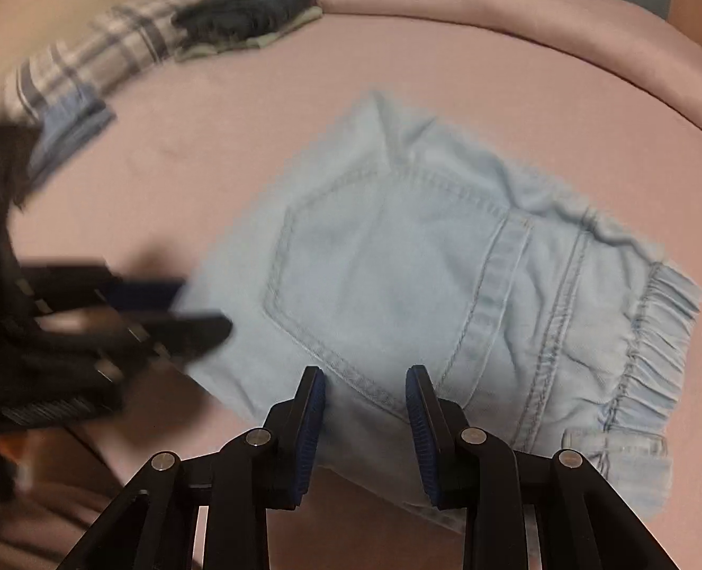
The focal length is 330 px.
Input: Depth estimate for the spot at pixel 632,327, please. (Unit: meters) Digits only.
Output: 0.112
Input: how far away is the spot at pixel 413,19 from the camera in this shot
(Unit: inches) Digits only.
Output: 16.5
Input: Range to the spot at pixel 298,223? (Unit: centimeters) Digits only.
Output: 16.7
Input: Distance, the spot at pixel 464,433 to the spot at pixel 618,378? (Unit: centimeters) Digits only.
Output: 9.4
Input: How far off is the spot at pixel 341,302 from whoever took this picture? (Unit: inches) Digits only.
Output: 5.8
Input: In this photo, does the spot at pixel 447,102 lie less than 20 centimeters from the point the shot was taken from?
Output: no
